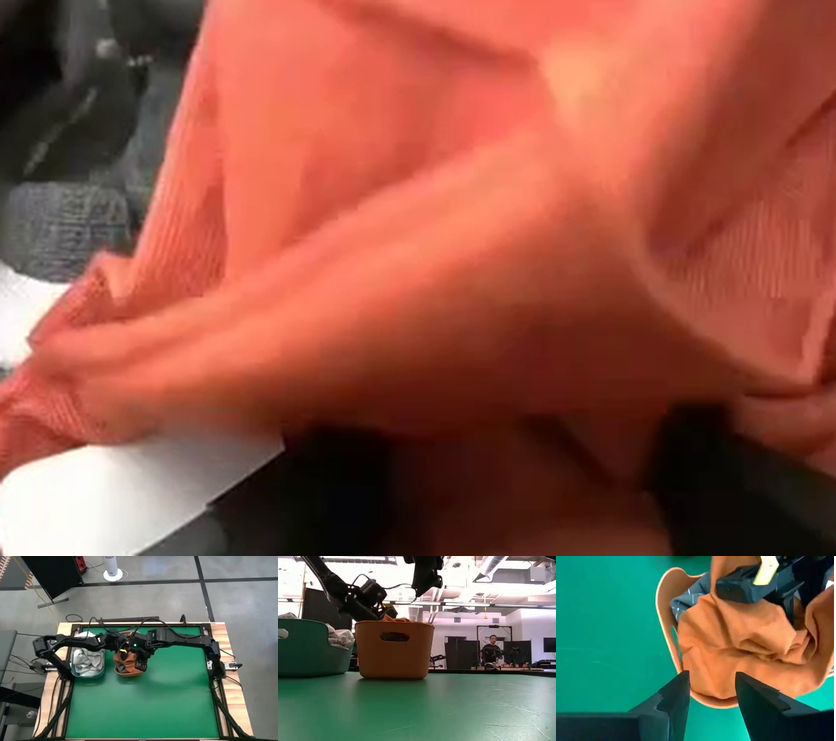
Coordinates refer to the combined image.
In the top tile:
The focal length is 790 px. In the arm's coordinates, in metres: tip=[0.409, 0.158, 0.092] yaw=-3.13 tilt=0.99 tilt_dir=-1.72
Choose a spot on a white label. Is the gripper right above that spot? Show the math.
White label: at (122, 515)
Going straight down, the gripper lands at: (515, 452)
Gap right in the image ~ -0.047 m
Gap up in the image ~ -0.016 m
Image right, in the arm's axes = (cos(yaw), sin(yaw)) = (cos(-3.13), sin(-3.13)) = (-1.000, -0.012)
Image up, in the arm's axes = (-sin(yaw), cos(yaw)) = (0.012, -1.000)
Move = gap right * image right + gap up * image up = -0.047 * (-1.000, -0.012) + (-0.016) * (0.012, -1.000) = (0.047, 0.017) m
Target = tip + move = (0.409, 0.158) + (0.047, 0.017) = (0.456, 0.175) m
Distance to move = sqrt(0.047**2 + 0.017**2) = 0.050 m
Lined up (within 0.02 m)? 0.050 >= 0.02, so no
